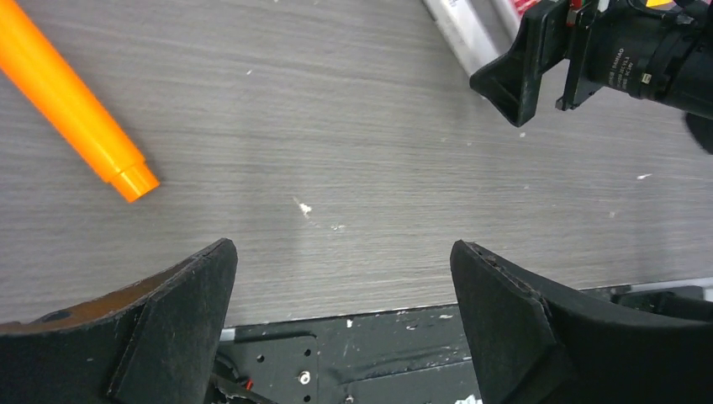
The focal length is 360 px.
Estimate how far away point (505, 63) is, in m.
0.306
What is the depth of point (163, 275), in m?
0.104
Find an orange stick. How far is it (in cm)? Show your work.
Position in the image: (33, 65)
Edges: (48, 119), (85, 87)
Span in the image = sqrt((85 - 48)**2 + (119 - 87)**2) = 49 px
Physical span ~ 3.2 cm
Distance from the camera = focal length * physical span / span in the image = 360 * 3.2 / 49 = 23.5 cm
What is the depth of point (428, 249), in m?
0.378
